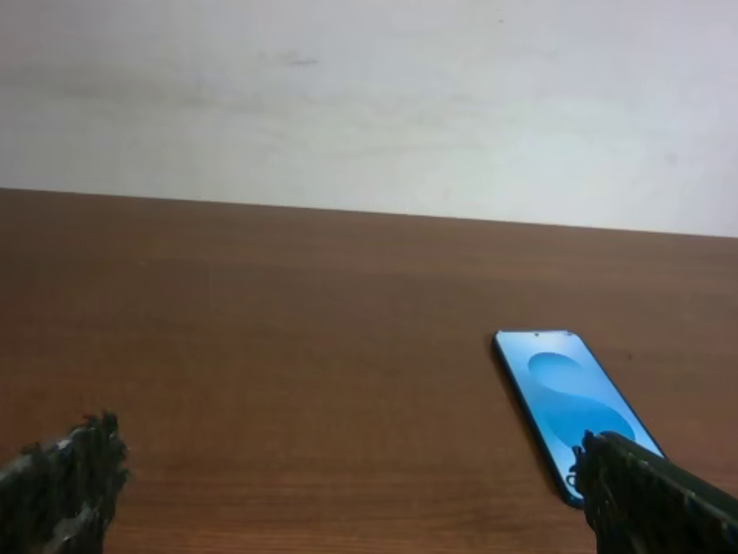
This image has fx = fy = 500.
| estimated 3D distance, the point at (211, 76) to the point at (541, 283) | 419mm |
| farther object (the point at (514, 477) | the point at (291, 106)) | the point at (291, 106) |
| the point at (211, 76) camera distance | 545mm |
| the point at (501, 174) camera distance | 611mm |
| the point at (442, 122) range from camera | 576mm |
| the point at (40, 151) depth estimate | 583mm |
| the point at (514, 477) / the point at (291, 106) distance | 445mm |
